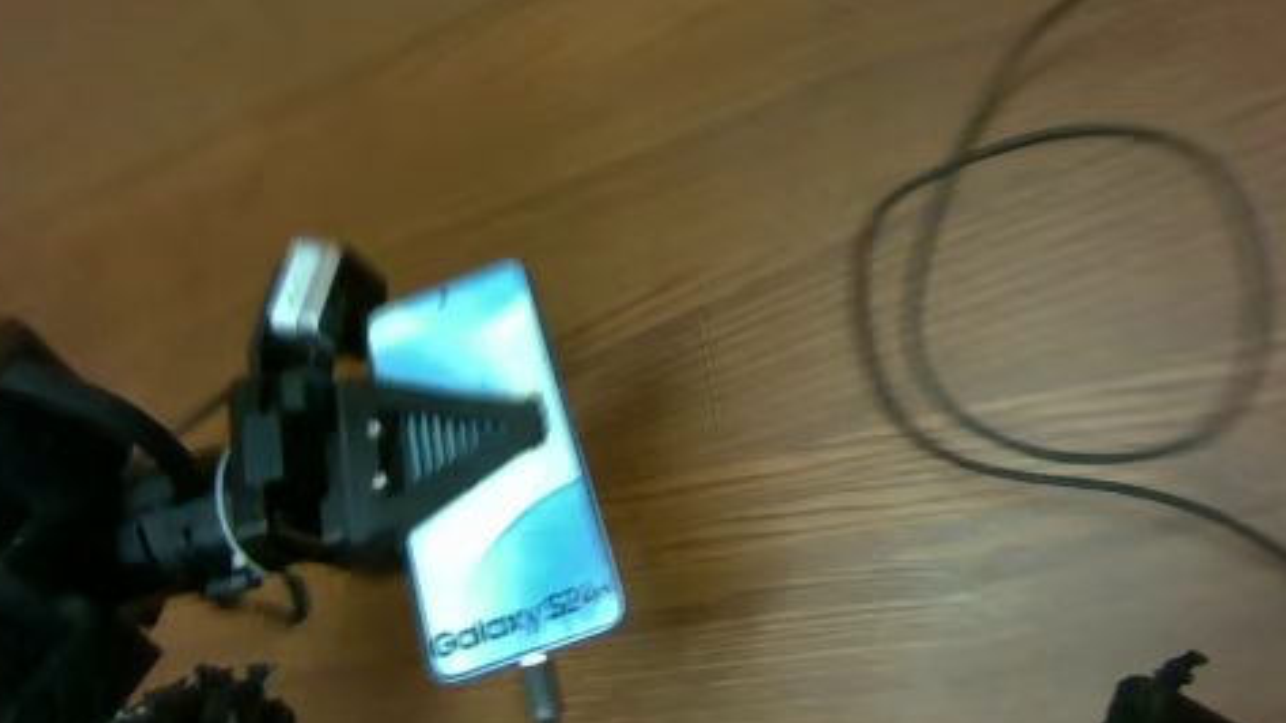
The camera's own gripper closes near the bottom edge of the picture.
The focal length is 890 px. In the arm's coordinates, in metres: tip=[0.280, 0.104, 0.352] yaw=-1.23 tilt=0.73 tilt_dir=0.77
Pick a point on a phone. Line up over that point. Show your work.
Phone: pixel (515, 577)
Where the gripper would land: (958, 626)
Gap right in the picture ≈ -0.143 m
Gap up in the picture ≈ 0.020 m
Picture right, in the arm's axes = (cos(yaw), sin(yaw)) = (cos(-1.23), sin(-1.23)) = (0.334, -0.942)
Picture up, in the arm's axes = (-sin(yaw), cos(yaw)) = (0.942, 0.334)
Move = gap right × picture right + gap up × picture up = -0.143 × (0.334, -0.942) + 0.020 × (0.942, 0.334) = (-0.029, 0.141) m
Target = tip + move = (0.280, 0.104) + (-0.029, 0.141) = (0.251, 0.245) m
Distance to move = √((-0.029)² + 0.141²) = 0.144 m
Lined up to begin with (within 0.02 m)? 0.144 ≥ 0.02, so no
